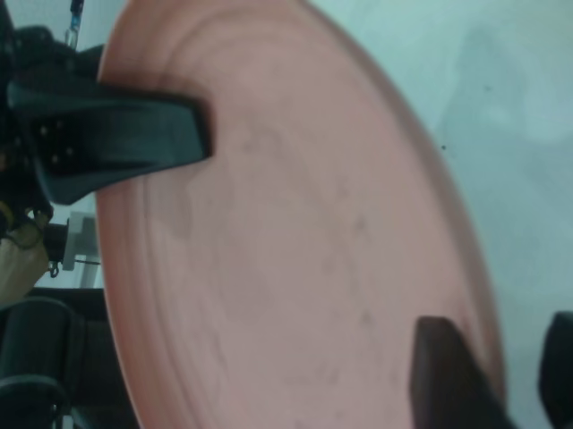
[request] From where this photo was taken, how far away is the point at (535,378)?
[reply] 305 millimetres
[request] From where this photo was taken, how far away is the point at (454,165)?
[reply] 388 millimetres
[request] From where this photo was taken, how far away is the point at (543,39)?
[reply] 331 millimetres
[request] From where this photo was taken, how far away is the point at (555,175)?
[reply] 311 millimetres
[request] From where this photo was taken, how far away is the point at (499,222)?
[reply] 344 millimetres
